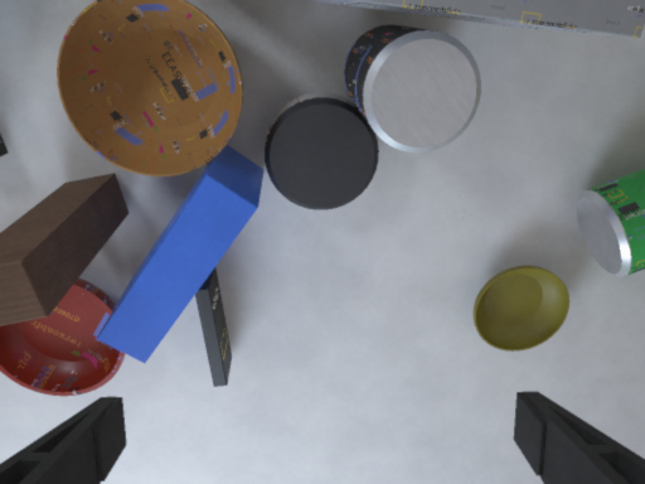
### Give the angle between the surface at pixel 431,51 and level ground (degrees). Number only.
0

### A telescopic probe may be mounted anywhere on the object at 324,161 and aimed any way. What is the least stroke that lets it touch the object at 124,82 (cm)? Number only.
2.5

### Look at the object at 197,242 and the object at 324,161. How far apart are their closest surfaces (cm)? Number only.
0.6

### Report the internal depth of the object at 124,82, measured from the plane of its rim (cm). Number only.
5.2

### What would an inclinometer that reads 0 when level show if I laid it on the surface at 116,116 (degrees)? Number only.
51

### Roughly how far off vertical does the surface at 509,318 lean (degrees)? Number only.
90

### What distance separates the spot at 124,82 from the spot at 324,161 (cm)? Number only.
15.8

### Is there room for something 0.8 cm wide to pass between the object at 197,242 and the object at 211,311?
no

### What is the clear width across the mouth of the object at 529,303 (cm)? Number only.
8.1

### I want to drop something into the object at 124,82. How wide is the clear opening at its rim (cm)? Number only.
11.4

